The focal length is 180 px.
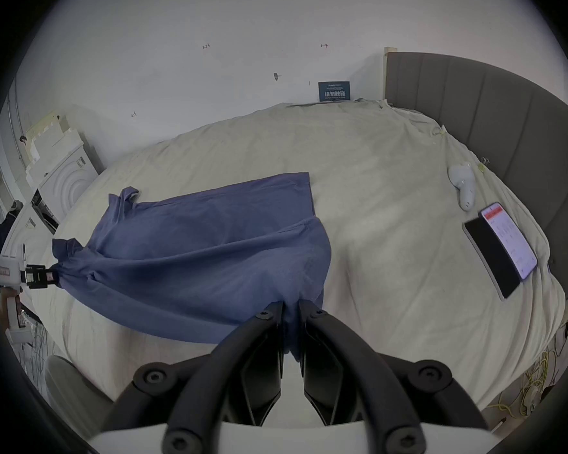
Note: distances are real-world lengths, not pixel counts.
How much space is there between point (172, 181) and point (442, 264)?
0.62 meters

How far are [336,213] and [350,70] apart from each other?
977mm

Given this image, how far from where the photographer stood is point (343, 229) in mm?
255

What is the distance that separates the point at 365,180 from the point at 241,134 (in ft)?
1.55

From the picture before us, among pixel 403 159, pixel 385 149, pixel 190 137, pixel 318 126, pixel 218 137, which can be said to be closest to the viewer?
pixel 403 159

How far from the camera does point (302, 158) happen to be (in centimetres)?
38.8

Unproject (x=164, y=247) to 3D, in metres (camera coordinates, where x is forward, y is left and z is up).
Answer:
(0.280, 0.210, -0.037)

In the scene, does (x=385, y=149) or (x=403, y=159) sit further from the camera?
(x=385, y=149)

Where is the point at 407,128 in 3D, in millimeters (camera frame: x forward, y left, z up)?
(420, -373, 299)

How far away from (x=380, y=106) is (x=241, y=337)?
89.3cm

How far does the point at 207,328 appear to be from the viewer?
0.20 meters

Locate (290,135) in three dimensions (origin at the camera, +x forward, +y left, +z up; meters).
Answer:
(0.495, -0.016, 0.269)

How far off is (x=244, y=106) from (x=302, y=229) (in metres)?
0.96

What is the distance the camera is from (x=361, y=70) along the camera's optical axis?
701 millimetres

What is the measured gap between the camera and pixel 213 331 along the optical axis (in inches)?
7.71

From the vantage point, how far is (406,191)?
27.5 cm

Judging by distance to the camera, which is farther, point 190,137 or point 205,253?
point 190,137

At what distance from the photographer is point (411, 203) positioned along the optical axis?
0.26 m

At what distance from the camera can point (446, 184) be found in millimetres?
266

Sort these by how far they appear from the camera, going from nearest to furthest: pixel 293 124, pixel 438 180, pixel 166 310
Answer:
pixel 166 310, pixel 438 180, pixel 293 124

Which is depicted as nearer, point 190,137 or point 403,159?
point 403,159

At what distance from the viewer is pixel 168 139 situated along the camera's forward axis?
986 millimetres

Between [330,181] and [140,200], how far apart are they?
506mm
